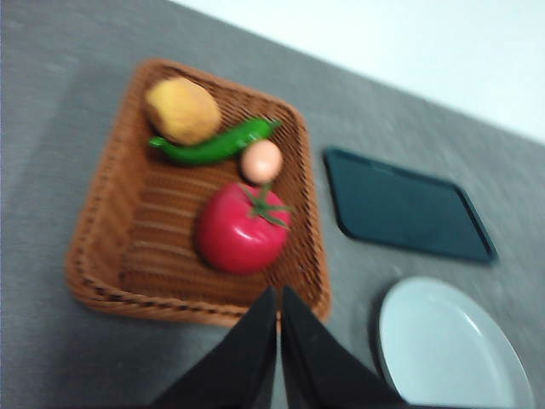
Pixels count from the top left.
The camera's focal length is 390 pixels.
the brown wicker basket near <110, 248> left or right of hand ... Left.
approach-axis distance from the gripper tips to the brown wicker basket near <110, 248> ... 163 mm.
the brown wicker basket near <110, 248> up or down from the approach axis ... Down.
